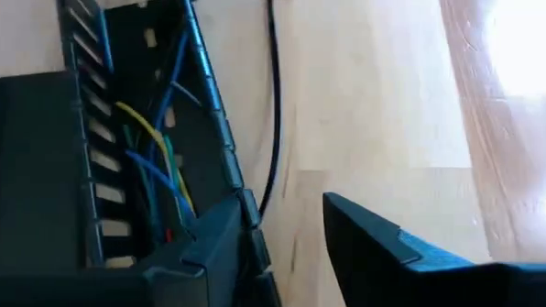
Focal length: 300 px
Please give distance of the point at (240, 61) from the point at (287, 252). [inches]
4.0 inches

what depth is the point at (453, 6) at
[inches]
7.2 inches

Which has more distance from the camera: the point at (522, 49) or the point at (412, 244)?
The point at (522, 49)

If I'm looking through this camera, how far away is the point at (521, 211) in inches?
5.8 inches

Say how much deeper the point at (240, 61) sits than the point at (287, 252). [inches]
1.0 inches

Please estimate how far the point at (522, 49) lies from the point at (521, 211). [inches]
3.8 inches

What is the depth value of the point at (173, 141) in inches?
5.6 inches

